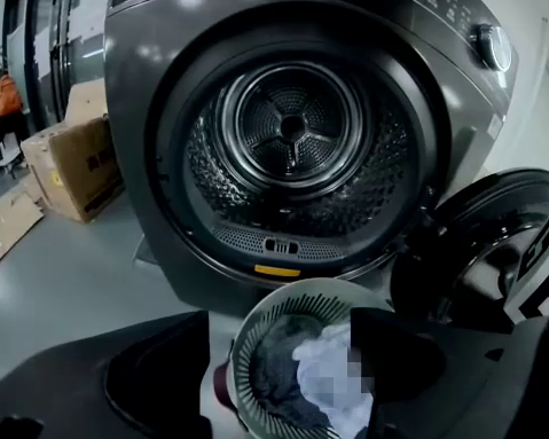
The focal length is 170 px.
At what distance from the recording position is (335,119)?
569 mm

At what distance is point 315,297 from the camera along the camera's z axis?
0.39m

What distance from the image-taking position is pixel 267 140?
63.5 cm

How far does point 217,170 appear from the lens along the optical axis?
2.029 feet

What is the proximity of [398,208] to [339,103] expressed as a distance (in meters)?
0.47

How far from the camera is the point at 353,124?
1.823 feet

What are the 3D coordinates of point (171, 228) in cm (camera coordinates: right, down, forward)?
(-18.8, 1.5, 29.0)

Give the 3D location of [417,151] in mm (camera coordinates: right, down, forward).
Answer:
(196, -96, 191)

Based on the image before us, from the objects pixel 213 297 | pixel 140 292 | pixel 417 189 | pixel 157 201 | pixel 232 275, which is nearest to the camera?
pixel 417 189

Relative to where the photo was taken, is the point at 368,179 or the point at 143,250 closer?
the point at 368,179

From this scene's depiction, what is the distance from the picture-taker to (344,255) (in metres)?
0.35

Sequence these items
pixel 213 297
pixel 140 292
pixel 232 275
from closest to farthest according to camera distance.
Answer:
pixel 232 275, pixel 213 297, pixel 140 292

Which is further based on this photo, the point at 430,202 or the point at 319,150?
the point at 319,150

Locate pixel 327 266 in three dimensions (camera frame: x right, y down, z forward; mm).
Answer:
(115, 102, 361)

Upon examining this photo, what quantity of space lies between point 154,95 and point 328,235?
406mm

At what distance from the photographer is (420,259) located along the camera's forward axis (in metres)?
0.25

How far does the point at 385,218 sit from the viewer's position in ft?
0.98

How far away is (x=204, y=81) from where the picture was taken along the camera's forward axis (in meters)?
0.16

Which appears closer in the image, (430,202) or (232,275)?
(430,202)

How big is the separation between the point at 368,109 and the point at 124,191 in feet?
4.38

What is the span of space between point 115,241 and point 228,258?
0.69 metres

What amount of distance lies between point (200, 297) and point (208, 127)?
550 millimetres

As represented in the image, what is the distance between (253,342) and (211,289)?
6.88 inches
